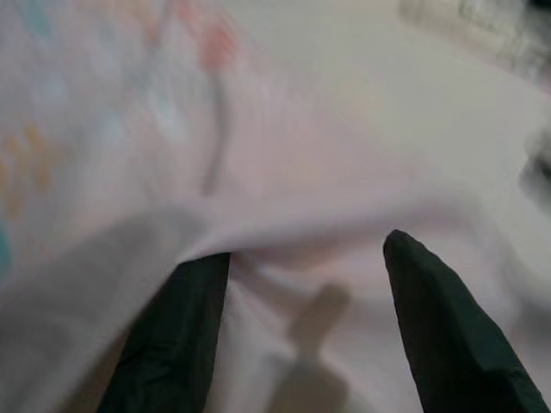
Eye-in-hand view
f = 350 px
<question>The point at x=349, y=325 or the point at x=156, y=330: which one is nearer the camera?</question>
<answer>The point at x=156, y=330.</answer>
<question>How far does the point at x=28, y=147 sit from the point at x=156, y=330? Roughly is fine.</question>
<answer>~16 cm.</answer>
<question>Compute the depth of the point at x=177, y=315 in camera coordinates. Roughly is fine.</question>
<answer>~7 cm.</answer>
<question>What depth would a depth sensor at the camera report for the point at x=325, y=352? Roughly is fine.</question>
<answer>~12 cm.</answer>
<question>Is it the case that the point at x=28, y=147 lies farther from the camera than the point at x=168, y=335? Answer yes or no.</question>
<answer>Yes.</answer>
<question>Find the distance between the point at x=477, y=390 and the camera. Roughly is fine.</question>
<answer>~6 cm.</answer>
